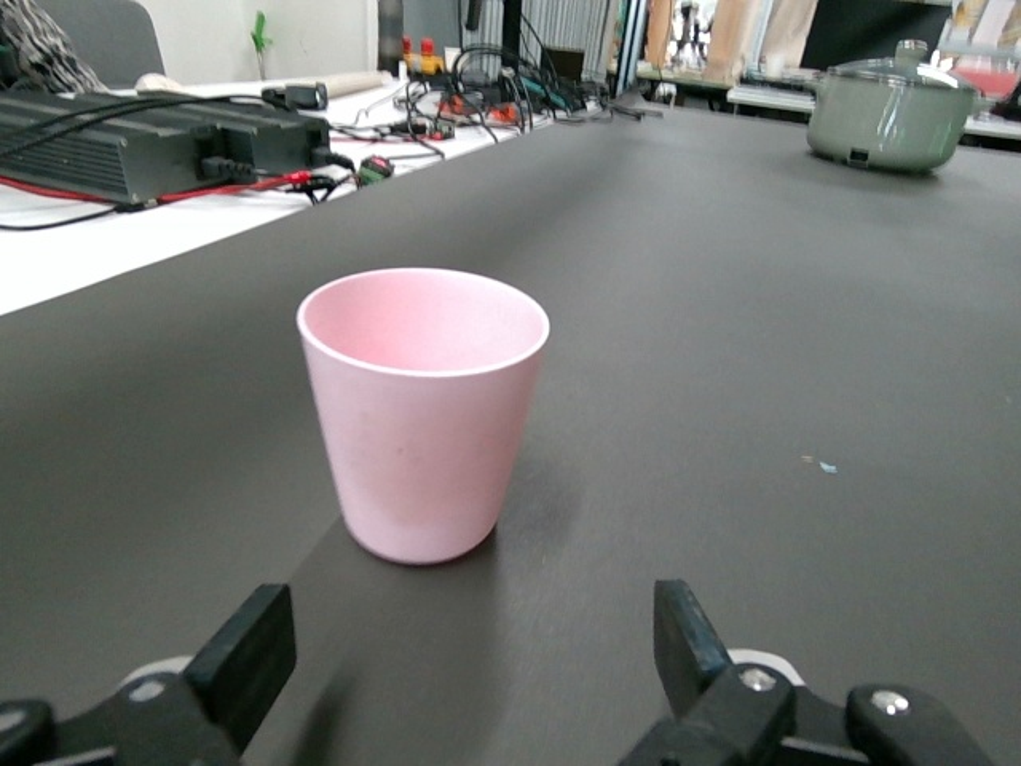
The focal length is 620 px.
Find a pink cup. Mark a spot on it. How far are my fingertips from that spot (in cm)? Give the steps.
Where the fingertips would meet: at (476, 623), depth ≈ 16.4 cm
Pink cup: at (425, 410), depth ≈ 16.5 cm
Forward = object depth − fingertip depth = 16.5 − 16.4 = 0.1 cm
Right of the fingertips ≈ -1.4 cm
Down from the fingertips ≈ -5.7 cm
Total distance = √(forward² + right² + down²) = √(0.1² + (-1.4)² + (-5.7)²) = 5.9 cm
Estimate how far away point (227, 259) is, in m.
0.433
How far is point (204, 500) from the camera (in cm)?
22.8
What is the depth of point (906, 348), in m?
0.409
